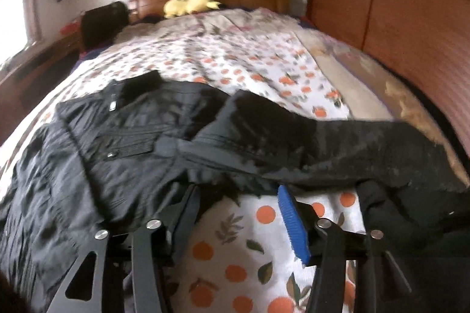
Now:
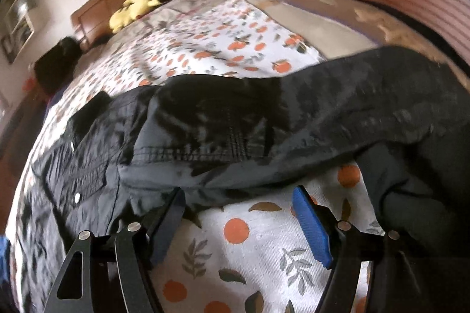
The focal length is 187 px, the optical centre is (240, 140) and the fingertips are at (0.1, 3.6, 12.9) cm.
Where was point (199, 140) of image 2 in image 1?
[259, 145]
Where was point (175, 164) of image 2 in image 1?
[241, 155]
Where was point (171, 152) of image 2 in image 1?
[237, 146]
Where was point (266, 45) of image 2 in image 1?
[311, 90]
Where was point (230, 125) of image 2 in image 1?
[281, 142]
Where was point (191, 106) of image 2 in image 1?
[258, 120]
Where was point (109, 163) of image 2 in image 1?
[163, 135]
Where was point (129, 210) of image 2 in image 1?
[185, 177]
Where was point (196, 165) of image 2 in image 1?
[256, 160]
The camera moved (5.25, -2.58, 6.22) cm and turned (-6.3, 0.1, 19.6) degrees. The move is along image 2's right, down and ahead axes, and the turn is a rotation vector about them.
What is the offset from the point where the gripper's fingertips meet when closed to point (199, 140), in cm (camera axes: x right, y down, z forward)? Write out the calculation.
Same point in image 1: (259, 145)
Lens distortion: small
Corrected for the turn = (259, 145) rotated by (6.3, -0.1, -19.6) degrees = (256, 118)
Shift in x = 256 - 199 = 57 px
Pixels from centre = 256 - 240 = 16 px
Depth = (focal length × move right - pixels from centre × move ahead) / shift = (187 × 5.25 - 16 × 6.22) / 57 = (981.75 - 99.52) / 57 = 882.23 / 57 = 15.5 cm
Right of the camera = (x - centre x) × depth / focal length = (199 - 240) × 15.5 / 187 = -3.4 cm
Down from the camera = (y - centre y) × depth / focal length = (140 - 140) × 15.5 / 187 = 0.0 cm
From the fingertips = (right, down, depth) - fingertips = (-3.4, 0.0, 15.5) - (0.1, 3.6, 12.9) = (-3.5, -3.6, 2.6) cm
Between the fingers? no
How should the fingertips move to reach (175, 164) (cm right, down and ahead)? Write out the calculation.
Same point in image 1: (241, 155)
Lens distortion: small
Corrected for the turn = (241, 155) rotated by (6.3, -0.1, -19.6) degrees = (242, 134)
Shift in x = 242 - 175 = 67 px
Pixels from centre = 242 - 240 = 2 px
Depth = (focal length × move right - pixels from centre × move ahead) / shift = (187 × 5.25 - 2 × 6.22) / 67 = (981.75 - 12.44) / 67 = 969.31 / 67 = 14.5 cm
Right of the camera ≈ -5.3 cm
Down from the camera ≈ 2.0 cm
From the fingertips = (right, down, depth) - fingertips = (-5.3, 2.0, 14.5) - (0.1, 3.6, 12.9) = (-5.4, -1.6, 1.6) cm
Between the fingers? no
